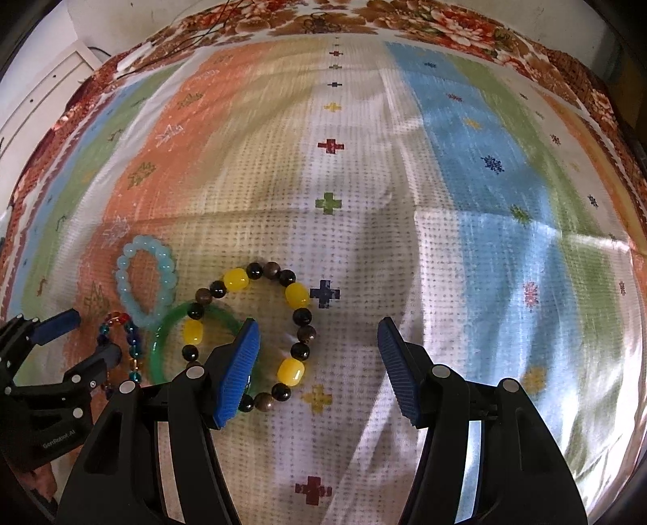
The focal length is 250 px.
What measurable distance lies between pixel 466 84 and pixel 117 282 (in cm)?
45.4

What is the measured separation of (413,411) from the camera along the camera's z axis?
65 millimetres

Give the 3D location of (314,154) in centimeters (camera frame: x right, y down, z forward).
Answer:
(-0.6, -8.2, 17.3)

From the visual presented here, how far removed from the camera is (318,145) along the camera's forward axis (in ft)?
0.580

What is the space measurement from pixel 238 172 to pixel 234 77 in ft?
0.669

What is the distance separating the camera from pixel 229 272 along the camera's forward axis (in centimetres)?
13.0

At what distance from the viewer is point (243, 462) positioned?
0.324 ft

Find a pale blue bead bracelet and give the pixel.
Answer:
(147,279)

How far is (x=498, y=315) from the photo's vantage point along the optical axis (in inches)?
4.72

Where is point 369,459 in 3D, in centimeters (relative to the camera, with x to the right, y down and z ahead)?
(2.4, 9.9, 9.6)

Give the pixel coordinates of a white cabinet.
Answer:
[49, 89]

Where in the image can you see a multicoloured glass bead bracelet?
(132, 339)

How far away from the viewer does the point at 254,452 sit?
101mm

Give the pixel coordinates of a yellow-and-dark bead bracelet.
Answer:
(297, 295)

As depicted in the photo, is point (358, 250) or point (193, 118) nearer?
point (358, 250)

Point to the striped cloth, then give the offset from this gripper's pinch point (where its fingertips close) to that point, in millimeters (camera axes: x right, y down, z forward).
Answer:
[486,181], offset (127, -102, 28)

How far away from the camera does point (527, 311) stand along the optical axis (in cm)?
11.9

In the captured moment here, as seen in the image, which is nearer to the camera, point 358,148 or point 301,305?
point 301,305

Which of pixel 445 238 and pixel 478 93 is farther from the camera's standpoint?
pixel 478 93

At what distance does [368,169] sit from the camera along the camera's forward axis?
164 mm

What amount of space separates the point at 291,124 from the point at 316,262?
13.3 centimetres

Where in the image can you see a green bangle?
(160, 347)

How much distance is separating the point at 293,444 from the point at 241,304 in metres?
0.082
